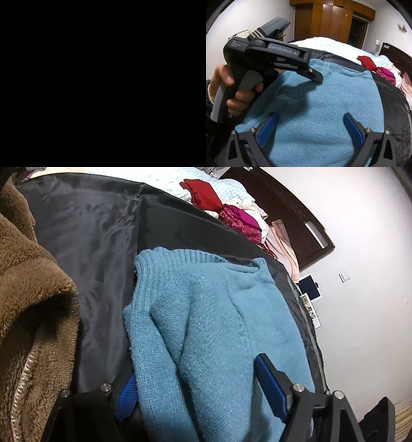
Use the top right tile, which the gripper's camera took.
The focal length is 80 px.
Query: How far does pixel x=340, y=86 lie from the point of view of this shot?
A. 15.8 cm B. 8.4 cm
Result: A
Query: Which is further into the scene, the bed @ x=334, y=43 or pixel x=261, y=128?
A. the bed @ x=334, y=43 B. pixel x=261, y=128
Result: A
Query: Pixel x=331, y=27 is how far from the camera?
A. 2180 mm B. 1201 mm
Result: A
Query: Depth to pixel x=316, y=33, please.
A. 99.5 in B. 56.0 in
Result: A
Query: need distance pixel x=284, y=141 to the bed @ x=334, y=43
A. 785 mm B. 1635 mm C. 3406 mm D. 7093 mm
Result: B
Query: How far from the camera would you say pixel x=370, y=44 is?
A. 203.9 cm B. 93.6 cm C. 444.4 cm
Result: A
